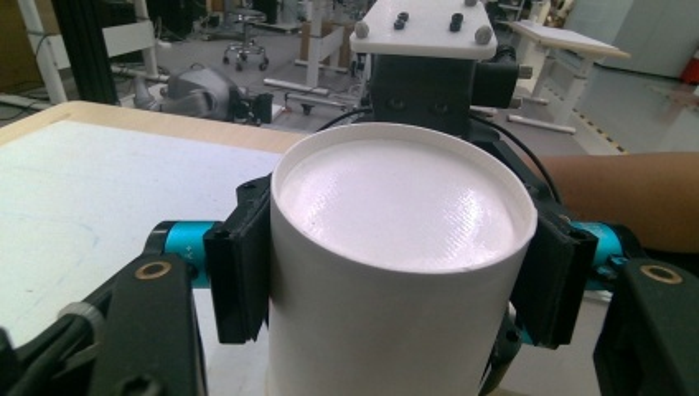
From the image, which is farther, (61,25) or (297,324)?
(61,25)

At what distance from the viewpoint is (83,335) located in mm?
61

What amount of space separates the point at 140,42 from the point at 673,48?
5730 mm

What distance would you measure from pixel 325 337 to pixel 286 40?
4.526m

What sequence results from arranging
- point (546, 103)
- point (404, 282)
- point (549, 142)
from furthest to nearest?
1. point (546, 103)
2. point (549, 142)
3. point (404, 282)

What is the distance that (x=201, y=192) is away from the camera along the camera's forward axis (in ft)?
1.269

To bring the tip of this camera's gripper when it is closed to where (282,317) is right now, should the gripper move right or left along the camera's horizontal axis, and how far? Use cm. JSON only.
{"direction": "left", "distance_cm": 2.6}

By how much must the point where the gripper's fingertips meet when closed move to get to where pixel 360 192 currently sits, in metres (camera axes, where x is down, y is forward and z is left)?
(-0.009, -0.027, 0.007)

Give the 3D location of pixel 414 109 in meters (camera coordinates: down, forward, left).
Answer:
(-0.037, 0.150, -0.027)

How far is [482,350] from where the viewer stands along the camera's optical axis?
82 mm

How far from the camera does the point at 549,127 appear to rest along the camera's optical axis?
281.8 cm

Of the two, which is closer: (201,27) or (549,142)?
(549,142)

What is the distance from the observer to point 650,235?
26.5 centimetres

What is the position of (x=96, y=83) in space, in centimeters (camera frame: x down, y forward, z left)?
(-37.3, 115.7, 82.7)

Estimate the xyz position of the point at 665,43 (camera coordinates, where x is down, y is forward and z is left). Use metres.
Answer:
(-1.878, 4.336, -3.843)

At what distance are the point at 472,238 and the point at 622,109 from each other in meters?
4.156

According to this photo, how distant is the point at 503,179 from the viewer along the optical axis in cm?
9.2

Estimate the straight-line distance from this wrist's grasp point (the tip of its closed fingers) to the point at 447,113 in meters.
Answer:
0.062

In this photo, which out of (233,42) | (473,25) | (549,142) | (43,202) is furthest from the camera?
(233,42)

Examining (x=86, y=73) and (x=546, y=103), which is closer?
(x=86, y=73)

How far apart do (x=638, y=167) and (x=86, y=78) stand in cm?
142.4

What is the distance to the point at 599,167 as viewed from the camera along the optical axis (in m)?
0.268

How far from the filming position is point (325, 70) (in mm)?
3252

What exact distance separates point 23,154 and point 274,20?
4.763 m

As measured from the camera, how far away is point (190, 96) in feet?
5.816

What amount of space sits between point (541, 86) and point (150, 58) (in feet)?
10.953

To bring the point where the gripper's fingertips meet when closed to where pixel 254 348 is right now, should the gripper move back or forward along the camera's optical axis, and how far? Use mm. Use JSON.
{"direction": "forward", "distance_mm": 131}
